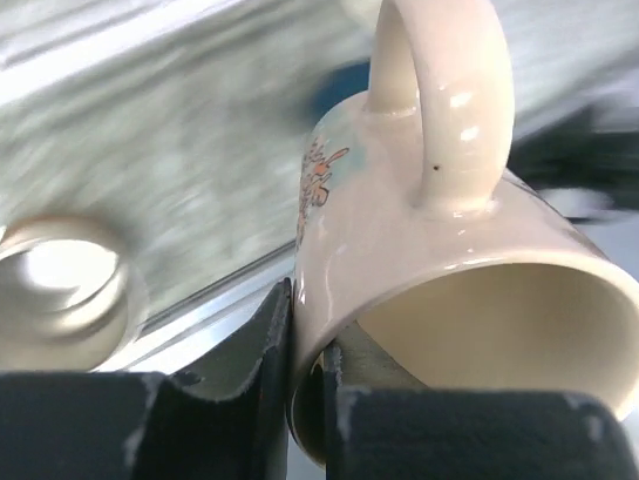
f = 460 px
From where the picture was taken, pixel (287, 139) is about 35.2 centimeters away.
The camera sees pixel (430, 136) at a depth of 9.1 centimeters.
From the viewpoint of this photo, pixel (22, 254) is 26.6 centimeters away.
